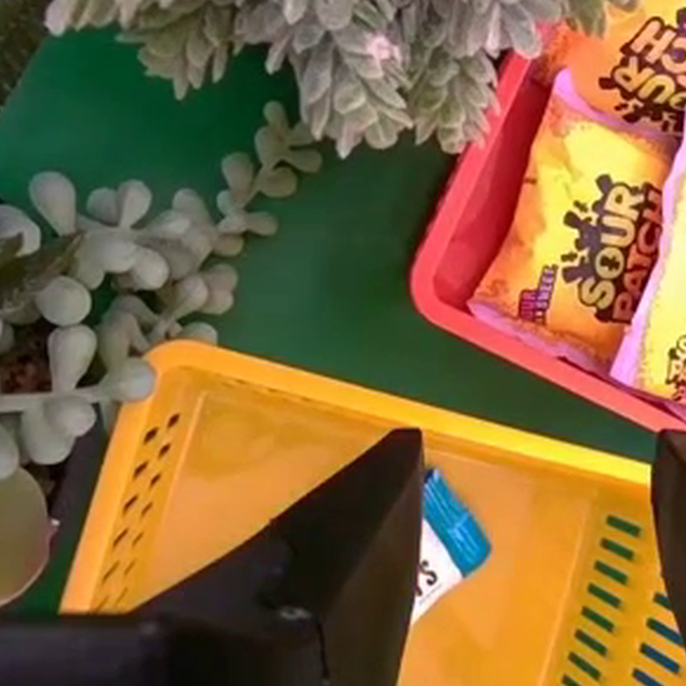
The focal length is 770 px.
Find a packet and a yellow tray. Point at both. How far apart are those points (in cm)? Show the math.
Packet: at (566, 276), depth ≈ 20.4 cm
Yellow tray: at (545, 654), depth ≈ 23.2 cm
Offset across the image ≈ 11.3 cm
Depth offset = 23.2 − 20.4 = 2.8 cm
Total distance = √(offset across the image² + depth offset²) = √(11.3² + 2.8²) = 11.6 cm
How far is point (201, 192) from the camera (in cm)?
19.2
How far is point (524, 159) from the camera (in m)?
0.22
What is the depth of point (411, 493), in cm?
8.8
